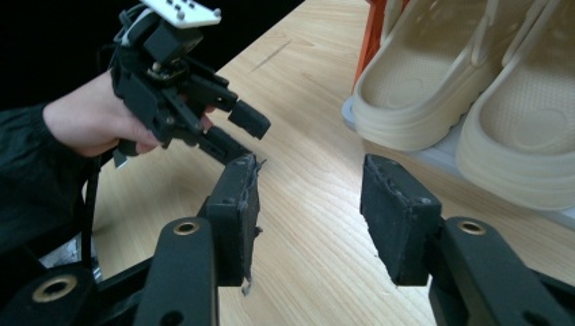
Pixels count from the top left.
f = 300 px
Operator: Along the camera's viewing axis, how much farther is point x=64, y=197 than point x=354, y=231? Answer in centimetres. Round it. Number only.
Robot: 4
Operator: Along the camera's viewing axis, how much farther is point x=427, y=64 than point x=360, y=302? Answer in centimetres. Round it. Number only.
Robot: 5
Operator: If I'm looking through this camera, how far away is point x=240, y=114? Answer in centimetres. Round it. Number only.
Robot: 29
